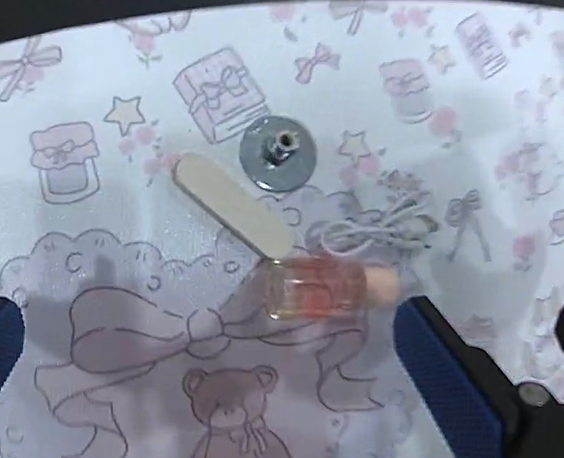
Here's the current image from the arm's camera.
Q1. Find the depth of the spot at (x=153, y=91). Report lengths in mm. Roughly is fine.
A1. 196

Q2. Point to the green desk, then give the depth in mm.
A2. can't see any green desk

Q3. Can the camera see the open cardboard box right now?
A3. no

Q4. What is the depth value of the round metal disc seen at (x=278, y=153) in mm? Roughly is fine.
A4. 201

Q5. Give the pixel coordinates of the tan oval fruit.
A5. tan oval fruit not found

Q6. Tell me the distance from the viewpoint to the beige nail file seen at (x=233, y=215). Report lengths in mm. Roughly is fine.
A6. 197

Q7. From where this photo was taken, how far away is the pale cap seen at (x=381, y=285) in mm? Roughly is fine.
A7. 208

